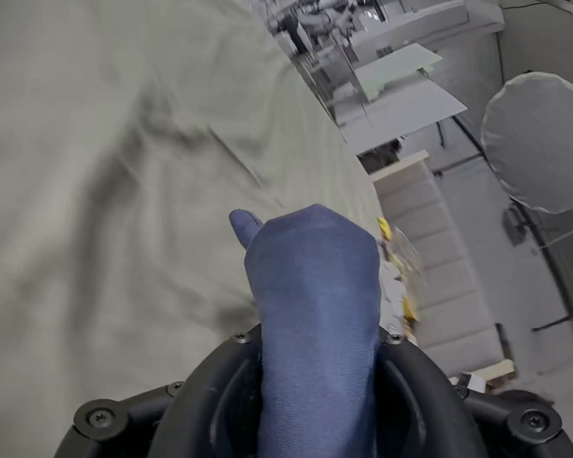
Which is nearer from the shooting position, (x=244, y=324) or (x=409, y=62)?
(x=244, y=324)

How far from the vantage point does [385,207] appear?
4.015ft

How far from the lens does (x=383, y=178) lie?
131.6 cm

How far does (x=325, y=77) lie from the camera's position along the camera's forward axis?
4681mm

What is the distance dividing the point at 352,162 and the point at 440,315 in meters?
0.784

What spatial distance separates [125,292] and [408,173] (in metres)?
1.373

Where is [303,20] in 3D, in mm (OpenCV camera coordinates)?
(144, -3149, 2868)

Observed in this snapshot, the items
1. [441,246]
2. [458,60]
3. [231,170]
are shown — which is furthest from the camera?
[458,60]

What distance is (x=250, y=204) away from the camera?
325 mm

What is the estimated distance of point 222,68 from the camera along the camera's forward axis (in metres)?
0.368

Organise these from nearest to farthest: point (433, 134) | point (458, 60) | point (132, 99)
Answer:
1. point (132, 99)
2. point (458, 60)
3. point (433, 134)

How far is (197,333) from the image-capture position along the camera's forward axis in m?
0.194

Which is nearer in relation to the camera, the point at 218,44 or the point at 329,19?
the point at 218,44

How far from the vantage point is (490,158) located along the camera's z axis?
3.669ft

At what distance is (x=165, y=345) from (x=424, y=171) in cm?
136.2

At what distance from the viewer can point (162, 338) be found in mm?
166

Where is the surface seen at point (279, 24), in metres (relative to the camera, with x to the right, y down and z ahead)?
(-0.204, -3.000, 2.827)

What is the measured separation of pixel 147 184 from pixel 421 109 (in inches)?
133.08

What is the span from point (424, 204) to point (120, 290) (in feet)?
4.082

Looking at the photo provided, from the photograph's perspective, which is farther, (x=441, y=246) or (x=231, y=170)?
(x=441, y=246)

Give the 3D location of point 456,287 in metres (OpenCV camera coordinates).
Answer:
(0.691, 0.254, 0.839)

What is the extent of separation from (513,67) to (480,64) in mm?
1092

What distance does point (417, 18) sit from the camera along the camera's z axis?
3.649 meters
